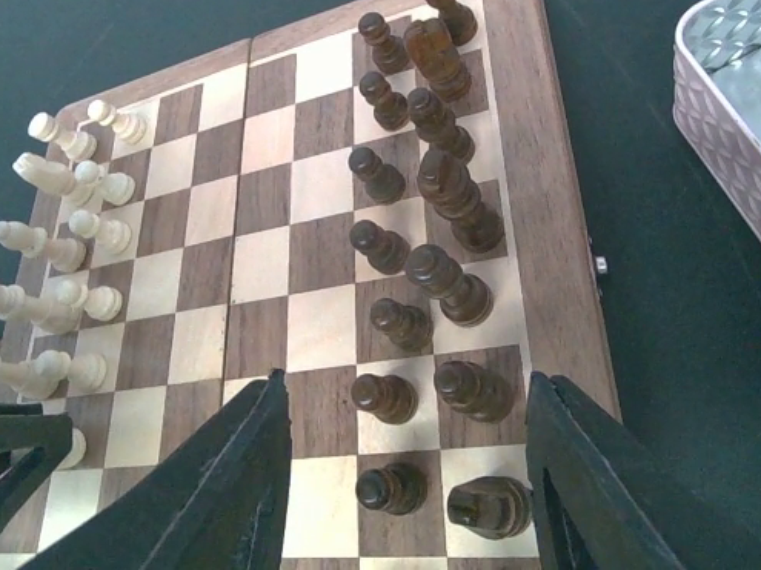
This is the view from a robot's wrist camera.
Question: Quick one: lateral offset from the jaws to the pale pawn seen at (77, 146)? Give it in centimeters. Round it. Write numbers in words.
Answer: Left: eighteen centimetres.

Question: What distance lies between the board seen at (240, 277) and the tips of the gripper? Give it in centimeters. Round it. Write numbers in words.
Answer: Seventeen centimetres.

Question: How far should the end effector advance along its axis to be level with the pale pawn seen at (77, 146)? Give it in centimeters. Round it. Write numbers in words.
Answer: Twenty-three centimetres.

